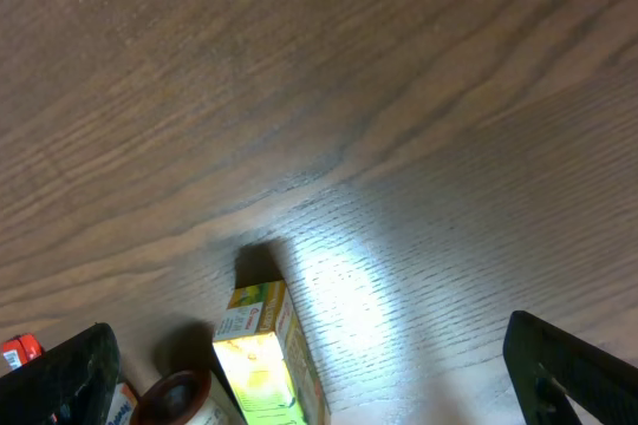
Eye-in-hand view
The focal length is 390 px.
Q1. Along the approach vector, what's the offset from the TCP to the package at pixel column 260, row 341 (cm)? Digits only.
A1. 9.3

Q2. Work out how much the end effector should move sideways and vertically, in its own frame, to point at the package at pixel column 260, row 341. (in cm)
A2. 2.4 to the left and 8.5 down

